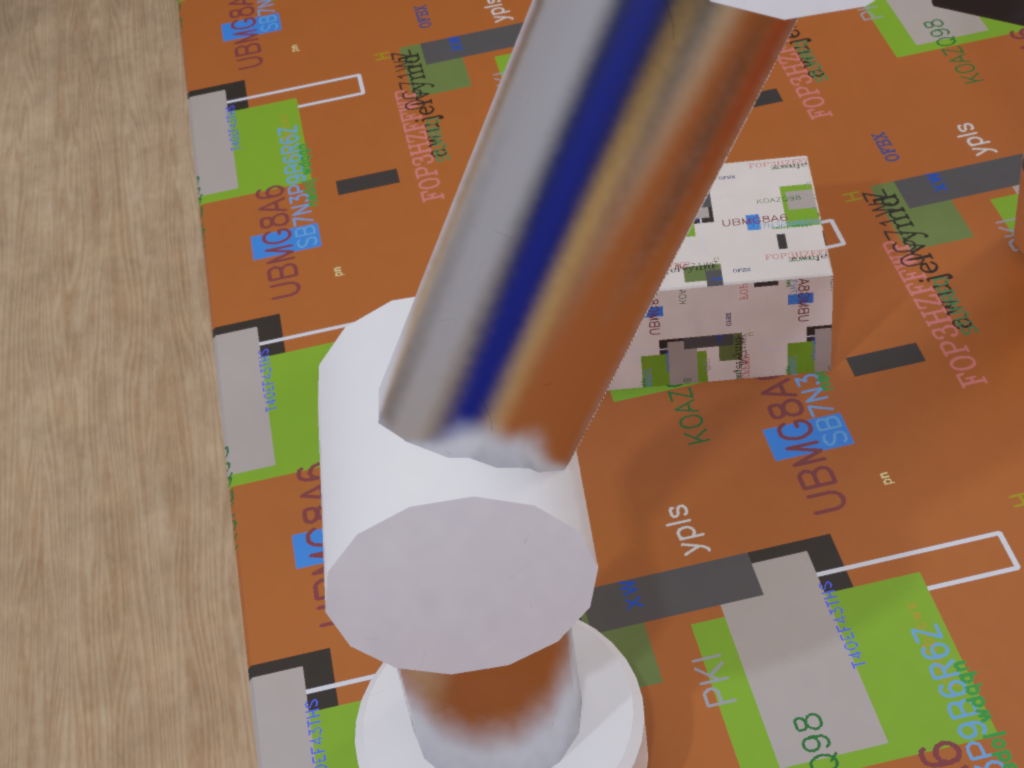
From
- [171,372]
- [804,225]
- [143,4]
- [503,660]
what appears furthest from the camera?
[143,4]

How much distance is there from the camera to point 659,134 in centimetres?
45.2

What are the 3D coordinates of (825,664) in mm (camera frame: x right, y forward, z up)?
(131, 722, -117)

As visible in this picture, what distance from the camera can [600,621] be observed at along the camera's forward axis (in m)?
0.75

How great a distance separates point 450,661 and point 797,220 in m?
0.34

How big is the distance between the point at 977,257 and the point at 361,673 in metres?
0.39

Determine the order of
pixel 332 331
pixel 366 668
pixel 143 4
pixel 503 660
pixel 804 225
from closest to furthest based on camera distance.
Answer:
pixel 503 660 → pixel 366 668 → pixel 804 225 → pixel 332 331 → pixel 143 4

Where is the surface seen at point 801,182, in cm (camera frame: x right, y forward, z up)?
(14.2, 84.8, 9.9)

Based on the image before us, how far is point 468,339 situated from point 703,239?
1.114ft

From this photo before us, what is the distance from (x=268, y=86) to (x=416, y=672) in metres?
0.55

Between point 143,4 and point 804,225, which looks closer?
point 804,225

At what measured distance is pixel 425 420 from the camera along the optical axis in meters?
0.53

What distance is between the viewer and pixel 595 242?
47.5 centimetres

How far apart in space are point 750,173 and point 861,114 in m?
0.16

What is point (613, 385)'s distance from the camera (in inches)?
33.37

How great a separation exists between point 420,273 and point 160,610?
1.18 meters

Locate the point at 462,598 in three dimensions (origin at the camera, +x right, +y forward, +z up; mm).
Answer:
(-16, 553, -69)

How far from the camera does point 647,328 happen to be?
0.82 metres

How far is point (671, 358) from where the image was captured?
2.740ft

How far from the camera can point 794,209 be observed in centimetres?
83.4

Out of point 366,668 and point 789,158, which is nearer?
point 366,668

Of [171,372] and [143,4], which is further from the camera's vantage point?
[143,4]

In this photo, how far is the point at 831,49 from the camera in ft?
3.40
